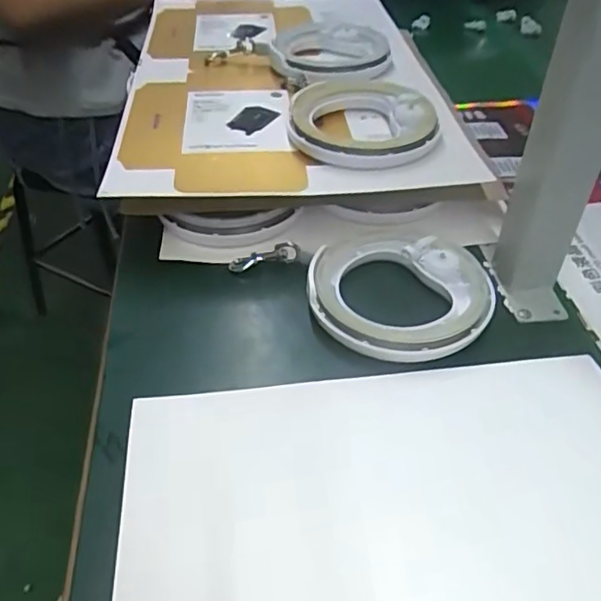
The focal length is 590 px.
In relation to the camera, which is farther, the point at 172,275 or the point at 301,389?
the point at 172,275

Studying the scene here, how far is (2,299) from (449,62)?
4.335ft

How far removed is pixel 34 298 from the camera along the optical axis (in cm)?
163.1

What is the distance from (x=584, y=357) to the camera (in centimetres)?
39.1

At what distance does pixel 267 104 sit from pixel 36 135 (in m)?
0.666

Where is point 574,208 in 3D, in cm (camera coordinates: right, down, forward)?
(18.4, -6.2, 39.5)

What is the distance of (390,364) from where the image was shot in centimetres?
38.9

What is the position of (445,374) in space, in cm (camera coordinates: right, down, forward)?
(9.7, 5.0, 39.2)

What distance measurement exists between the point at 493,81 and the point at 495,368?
0.983 meters

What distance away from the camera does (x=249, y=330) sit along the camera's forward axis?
1.401ft

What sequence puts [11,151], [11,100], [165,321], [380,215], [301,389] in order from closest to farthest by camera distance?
[301,389] → [165,321] → [380,215] → [11,100] → [11,151]

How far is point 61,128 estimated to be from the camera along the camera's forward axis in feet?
3.346

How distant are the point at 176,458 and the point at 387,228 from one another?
259mm

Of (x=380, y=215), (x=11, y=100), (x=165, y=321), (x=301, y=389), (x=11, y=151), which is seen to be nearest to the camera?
(x=301, y=389)

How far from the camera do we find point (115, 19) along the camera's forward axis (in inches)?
36.46

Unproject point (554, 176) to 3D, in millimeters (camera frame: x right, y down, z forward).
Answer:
(166, -81, 383)

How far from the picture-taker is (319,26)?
65.7 centimetres

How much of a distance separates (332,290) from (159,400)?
0.470ft

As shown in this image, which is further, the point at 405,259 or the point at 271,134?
the point at 271,134

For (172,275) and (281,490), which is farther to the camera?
(172,275)

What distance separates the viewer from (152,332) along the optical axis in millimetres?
434

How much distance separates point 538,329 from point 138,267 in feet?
1.015

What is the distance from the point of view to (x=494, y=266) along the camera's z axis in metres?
0.465
